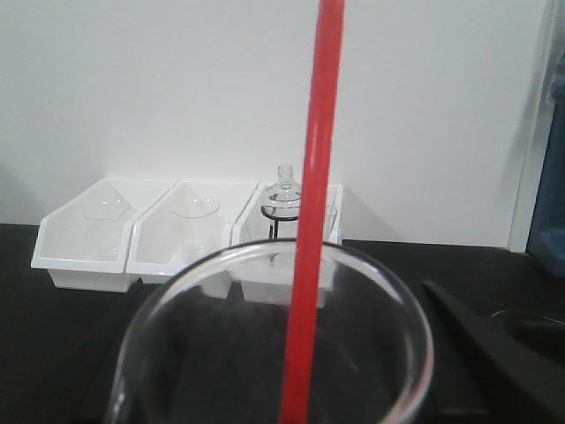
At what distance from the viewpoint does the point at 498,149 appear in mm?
707

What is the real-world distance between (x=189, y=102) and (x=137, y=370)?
717 millimetres

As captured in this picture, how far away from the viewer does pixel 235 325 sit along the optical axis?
105 millimetres

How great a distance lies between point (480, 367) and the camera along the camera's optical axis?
0.080 metres

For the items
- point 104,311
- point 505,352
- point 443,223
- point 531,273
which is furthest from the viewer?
point 443,223

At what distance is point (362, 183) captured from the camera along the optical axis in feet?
2.519

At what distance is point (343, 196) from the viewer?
78.4 centimetres

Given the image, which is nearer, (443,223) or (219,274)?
(219,274)

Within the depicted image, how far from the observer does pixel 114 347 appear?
0.090 m

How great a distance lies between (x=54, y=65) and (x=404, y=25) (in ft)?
1.965

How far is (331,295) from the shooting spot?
0.110 meters

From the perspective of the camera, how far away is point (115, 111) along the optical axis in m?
0.794

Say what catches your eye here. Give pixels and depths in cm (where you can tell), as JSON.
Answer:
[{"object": "beaker", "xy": [220, 344]}, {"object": "red spoon", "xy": [318, 177], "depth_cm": 7.8}, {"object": "dark bar", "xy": [482, 350], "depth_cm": 8.0}]

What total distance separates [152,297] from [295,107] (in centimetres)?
66.0

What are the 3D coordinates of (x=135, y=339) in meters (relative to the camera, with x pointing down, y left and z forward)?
(0.030, 0.031, 0.093)

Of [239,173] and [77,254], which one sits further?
[239,173]

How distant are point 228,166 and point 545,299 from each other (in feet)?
1.791

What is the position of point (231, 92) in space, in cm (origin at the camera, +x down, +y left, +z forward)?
(-18.0, 8.5, 74.4)
